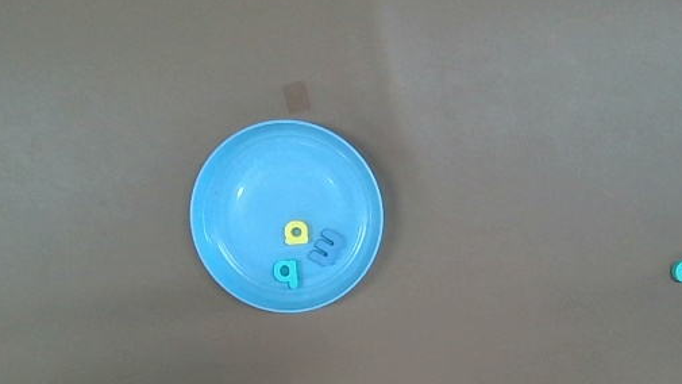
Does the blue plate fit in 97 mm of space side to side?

no

